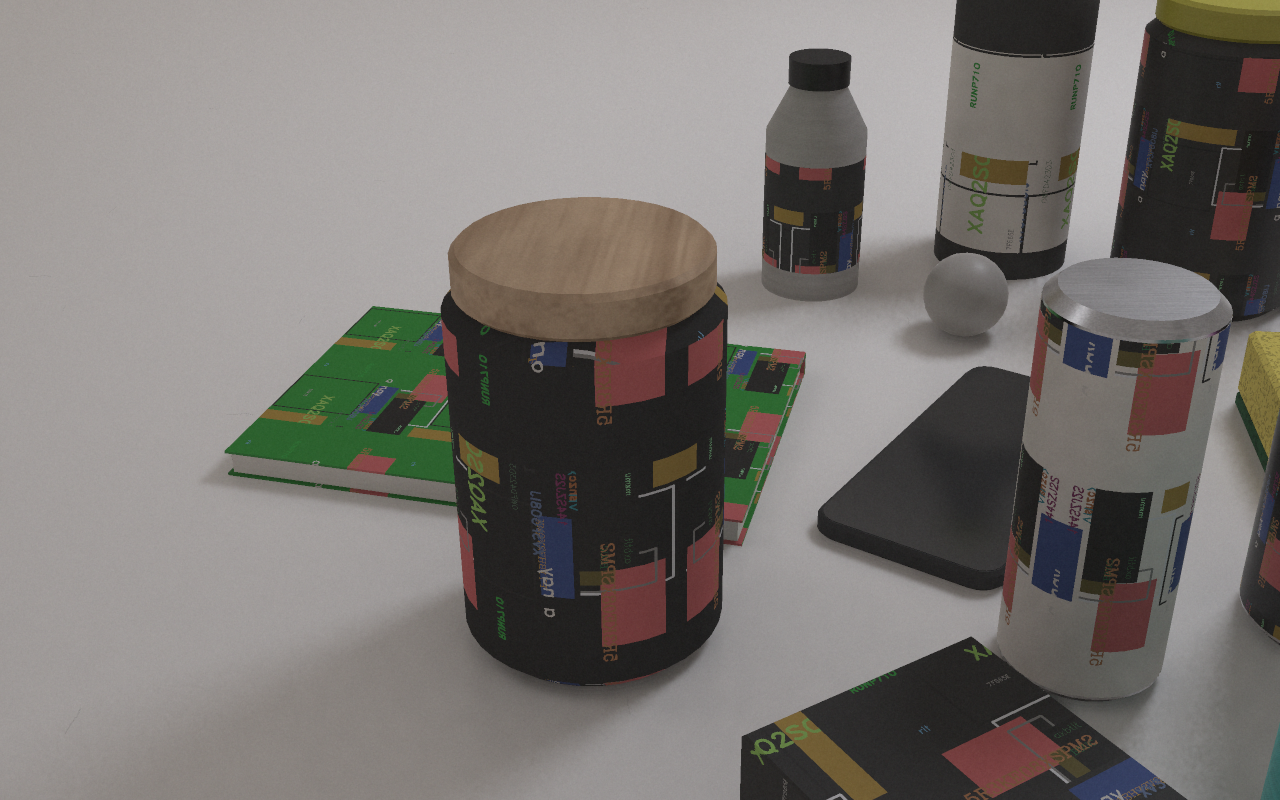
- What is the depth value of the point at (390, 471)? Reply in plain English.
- About 0.573 m from the camera.
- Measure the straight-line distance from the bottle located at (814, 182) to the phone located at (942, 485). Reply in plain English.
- About 0.202 m, straight-line.
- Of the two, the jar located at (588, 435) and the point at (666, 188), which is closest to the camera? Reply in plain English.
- The jar located at (588, 435), I think.
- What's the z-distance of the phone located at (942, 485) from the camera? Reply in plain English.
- Depth: 0.565 m.
